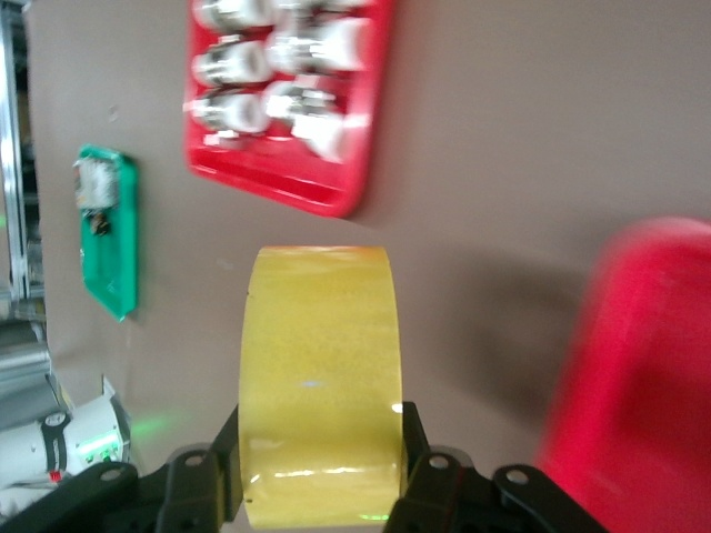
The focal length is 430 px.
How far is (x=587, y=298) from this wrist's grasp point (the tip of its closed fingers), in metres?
0.21

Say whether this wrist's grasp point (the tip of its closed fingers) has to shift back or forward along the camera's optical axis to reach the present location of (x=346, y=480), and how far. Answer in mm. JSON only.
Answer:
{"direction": "back", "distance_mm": 35}

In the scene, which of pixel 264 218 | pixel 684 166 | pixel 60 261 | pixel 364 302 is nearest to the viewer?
pixel 364 302

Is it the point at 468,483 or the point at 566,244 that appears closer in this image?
the point at 468,483

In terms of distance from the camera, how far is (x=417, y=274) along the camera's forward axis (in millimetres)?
381

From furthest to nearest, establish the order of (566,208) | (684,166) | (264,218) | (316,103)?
(264,218), (316,103), (566,208), (684,166)

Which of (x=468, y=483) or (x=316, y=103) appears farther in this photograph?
(x=316, y=103)

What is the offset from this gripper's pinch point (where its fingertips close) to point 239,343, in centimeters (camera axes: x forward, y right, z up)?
(44.1, -15.7, -4.6)

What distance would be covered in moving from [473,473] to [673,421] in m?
0.22

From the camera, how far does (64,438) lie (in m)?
0.94

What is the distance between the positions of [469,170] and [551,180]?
0.06 meters

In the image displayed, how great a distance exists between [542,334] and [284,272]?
230 millimetres

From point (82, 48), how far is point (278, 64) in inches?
30.72

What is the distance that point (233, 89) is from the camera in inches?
19.43

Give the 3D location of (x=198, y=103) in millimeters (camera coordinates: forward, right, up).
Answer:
(516, -193, 199)

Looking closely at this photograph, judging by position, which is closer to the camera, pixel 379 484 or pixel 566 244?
pixel 379 484

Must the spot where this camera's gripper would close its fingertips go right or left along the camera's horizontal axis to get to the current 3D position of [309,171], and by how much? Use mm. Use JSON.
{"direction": "left", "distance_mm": 42}

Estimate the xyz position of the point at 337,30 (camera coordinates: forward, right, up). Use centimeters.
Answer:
(36.0, -1.8, 20.1)

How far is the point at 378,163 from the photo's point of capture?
398 millimetres

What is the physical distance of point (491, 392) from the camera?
0.34 meters

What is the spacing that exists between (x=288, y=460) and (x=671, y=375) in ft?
0.80

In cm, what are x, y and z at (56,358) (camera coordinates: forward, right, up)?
(146.2, -103.8, -30.9)

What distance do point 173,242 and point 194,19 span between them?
34.1 cm

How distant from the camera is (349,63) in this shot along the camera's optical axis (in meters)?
0.36

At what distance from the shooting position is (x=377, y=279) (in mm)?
145

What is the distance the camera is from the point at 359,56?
362 mm

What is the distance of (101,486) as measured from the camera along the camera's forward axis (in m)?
0.10
